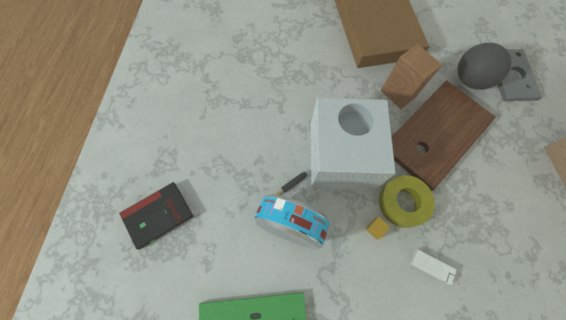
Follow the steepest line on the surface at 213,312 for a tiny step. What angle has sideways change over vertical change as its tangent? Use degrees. About 90 degrees
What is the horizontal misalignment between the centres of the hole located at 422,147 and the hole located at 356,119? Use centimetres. About 10.9 cm
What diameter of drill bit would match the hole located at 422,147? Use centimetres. About 1.7 cm
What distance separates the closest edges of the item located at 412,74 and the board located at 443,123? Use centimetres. About 1.5 cm
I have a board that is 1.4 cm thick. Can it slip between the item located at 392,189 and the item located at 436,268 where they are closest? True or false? True
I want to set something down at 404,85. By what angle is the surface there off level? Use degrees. About 90 degrees
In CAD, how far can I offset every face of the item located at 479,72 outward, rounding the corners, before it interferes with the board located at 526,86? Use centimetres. About 1.6 cm
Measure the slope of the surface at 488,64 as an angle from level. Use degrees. About 39 degrees
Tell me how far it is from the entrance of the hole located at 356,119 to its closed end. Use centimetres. About 2.2 cm
